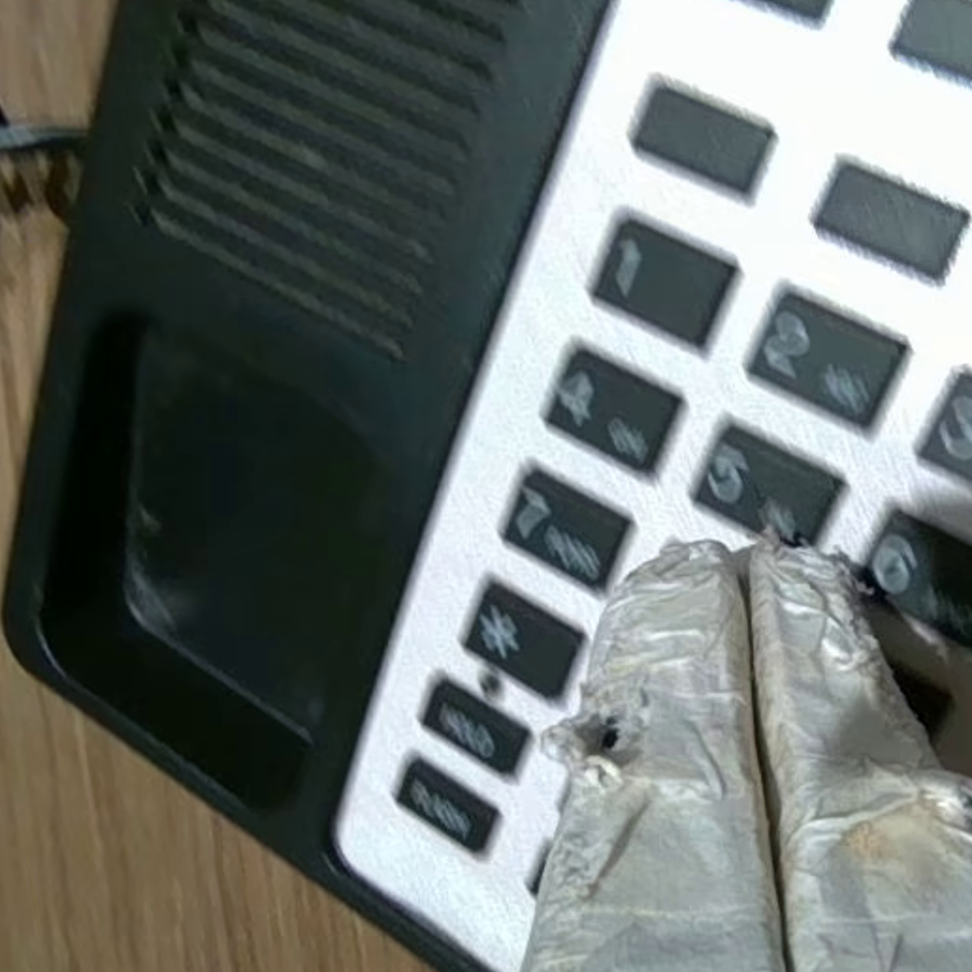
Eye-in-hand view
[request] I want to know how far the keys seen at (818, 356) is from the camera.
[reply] 4.7 in
